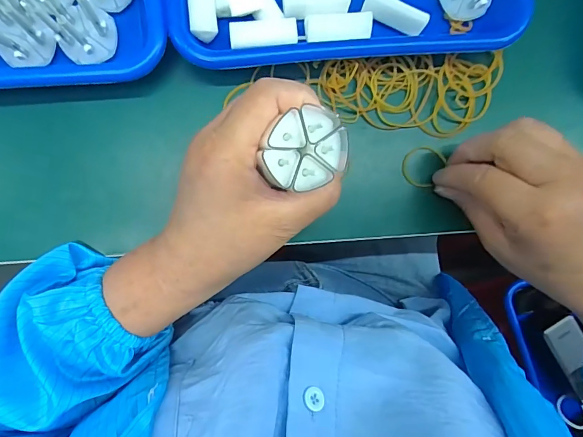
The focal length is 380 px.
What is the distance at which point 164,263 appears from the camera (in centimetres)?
21.3

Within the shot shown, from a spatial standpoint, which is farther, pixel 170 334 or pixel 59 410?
pixel 170 334

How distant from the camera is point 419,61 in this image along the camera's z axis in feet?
0.978

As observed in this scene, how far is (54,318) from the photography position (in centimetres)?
21.3

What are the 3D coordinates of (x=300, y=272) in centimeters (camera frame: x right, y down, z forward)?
(0.8, 5.2, 36.3)

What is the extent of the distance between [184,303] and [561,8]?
0.366m

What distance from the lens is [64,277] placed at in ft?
0.814

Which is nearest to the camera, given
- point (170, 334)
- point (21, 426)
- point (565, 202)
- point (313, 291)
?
point (21, 426)

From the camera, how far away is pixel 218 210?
0.636 ft

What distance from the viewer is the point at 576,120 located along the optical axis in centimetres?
31.3

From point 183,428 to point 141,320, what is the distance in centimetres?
6.8

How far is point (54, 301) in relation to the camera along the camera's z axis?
213mm

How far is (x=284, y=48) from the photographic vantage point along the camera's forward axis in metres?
0.265

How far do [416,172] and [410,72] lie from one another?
0.240 ft

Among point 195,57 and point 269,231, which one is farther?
point 195,57

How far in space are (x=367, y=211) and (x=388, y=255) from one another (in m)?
0.159

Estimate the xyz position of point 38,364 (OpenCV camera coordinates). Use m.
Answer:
(-0.144, 0.083, 0.203)

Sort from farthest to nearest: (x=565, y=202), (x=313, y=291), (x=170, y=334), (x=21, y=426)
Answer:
1. (x=313, y=291)
2. (x=170, y=334)
3. (x=565, y=202)
4. (x=21, y=426)

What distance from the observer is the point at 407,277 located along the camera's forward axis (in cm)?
43.0

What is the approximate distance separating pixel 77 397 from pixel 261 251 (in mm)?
136

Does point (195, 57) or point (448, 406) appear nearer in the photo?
point (448, 406)

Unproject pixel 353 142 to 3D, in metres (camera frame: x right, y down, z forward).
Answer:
(0.046, -0.057, 0.292)

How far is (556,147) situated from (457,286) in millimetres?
206
